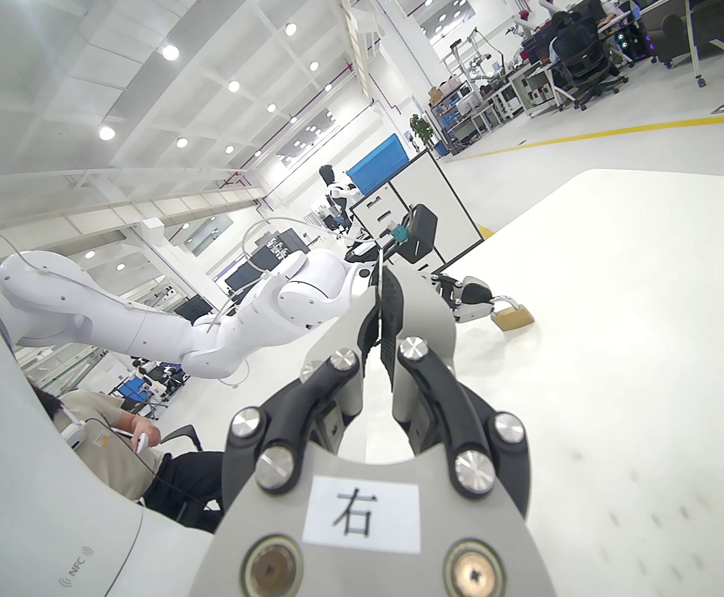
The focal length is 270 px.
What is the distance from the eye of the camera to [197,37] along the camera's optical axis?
2.791m

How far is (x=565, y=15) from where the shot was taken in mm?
2586

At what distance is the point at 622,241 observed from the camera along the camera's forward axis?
0.331 meters

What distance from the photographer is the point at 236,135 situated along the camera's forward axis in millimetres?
5251

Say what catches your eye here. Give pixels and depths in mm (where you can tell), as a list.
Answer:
- seated person (108, 423)
- brass padlock (511, 318): 350 mm

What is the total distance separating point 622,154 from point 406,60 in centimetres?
456.6

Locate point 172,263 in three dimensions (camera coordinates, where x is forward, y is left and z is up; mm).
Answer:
(4302, 3119, 322)

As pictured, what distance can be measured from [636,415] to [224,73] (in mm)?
5212

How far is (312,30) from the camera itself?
410.7 centimetres

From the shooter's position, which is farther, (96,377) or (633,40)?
(96,377)

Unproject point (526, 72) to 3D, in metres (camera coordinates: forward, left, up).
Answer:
(3.832, -2.494, 3.168)

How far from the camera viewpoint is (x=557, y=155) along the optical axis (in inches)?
97.98

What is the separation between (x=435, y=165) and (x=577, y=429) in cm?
219.2

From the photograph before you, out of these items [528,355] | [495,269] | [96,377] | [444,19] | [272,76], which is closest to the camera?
[528,355]

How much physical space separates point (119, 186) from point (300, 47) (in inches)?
146.21

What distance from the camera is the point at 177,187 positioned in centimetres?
513.6

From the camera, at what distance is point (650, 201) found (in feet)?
1.116

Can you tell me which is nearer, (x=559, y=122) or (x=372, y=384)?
(x=372, y=384)
